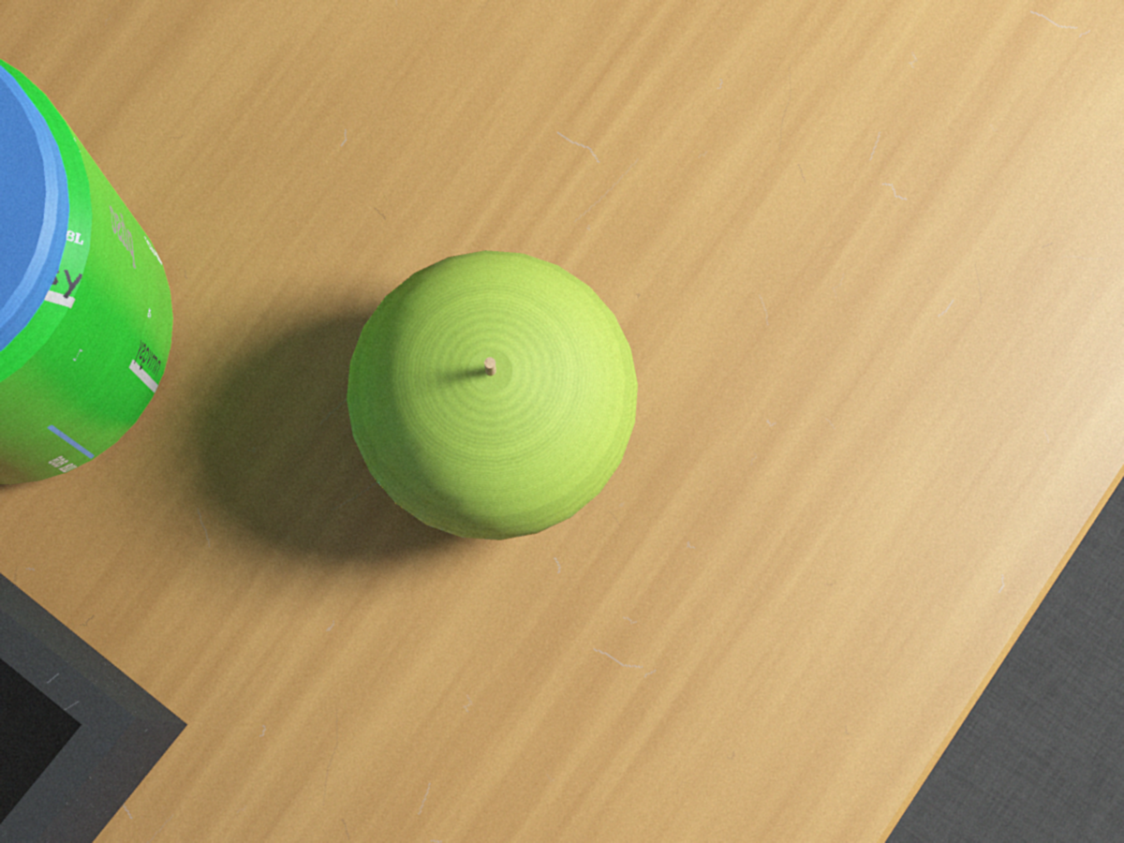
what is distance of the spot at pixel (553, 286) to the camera Approx. 51.3 centimeters
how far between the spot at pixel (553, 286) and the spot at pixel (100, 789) Approx. 15.9 centimeters
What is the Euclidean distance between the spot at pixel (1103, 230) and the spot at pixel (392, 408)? Approx. 20.4 centimeters
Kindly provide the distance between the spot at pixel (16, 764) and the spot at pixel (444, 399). Approx. 15.2 centimeters
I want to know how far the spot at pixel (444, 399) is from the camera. Approx. 50.0 centimeters
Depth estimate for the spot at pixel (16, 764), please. Approx. 54.5 centimeters
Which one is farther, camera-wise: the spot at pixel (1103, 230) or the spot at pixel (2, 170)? The spot at pixel (1103, 230)
